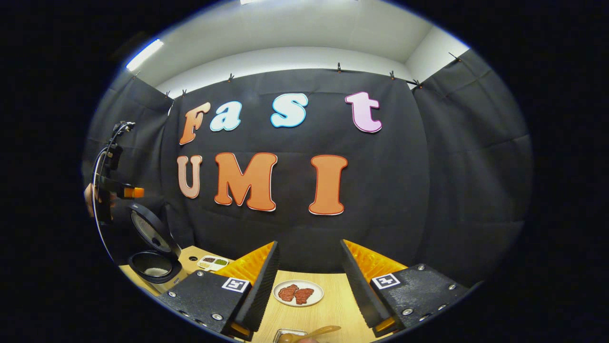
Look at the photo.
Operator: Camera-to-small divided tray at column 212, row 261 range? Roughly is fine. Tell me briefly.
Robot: Approximately 21 in.
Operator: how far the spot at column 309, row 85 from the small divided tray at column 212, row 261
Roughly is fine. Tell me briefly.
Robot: That's roughly 46 in.
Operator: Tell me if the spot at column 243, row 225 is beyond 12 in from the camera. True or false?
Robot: true
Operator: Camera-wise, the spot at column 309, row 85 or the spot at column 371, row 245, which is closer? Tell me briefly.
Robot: The closer one is the spot at column 371, row 245.
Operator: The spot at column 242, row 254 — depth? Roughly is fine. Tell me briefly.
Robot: 27 in, roughly.
